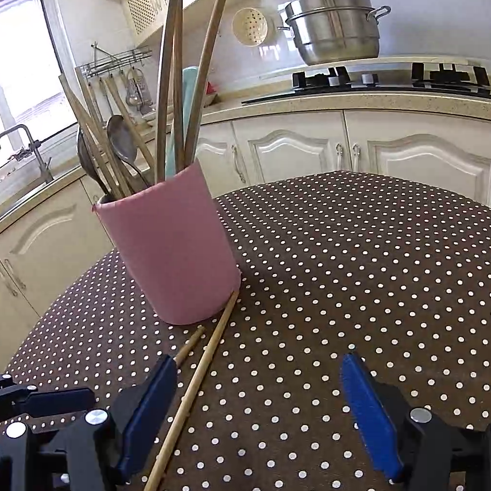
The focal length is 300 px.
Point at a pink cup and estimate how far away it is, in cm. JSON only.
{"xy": [174, 243], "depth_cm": 18.2}
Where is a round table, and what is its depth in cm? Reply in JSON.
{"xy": [450, 282], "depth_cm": 18.0}
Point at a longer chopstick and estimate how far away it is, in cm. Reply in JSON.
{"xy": [189, 397], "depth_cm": 16.2}
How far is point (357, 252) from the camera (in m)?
0.233
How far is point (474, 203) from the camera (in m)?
0.247
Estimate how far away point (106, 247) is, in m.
1.049
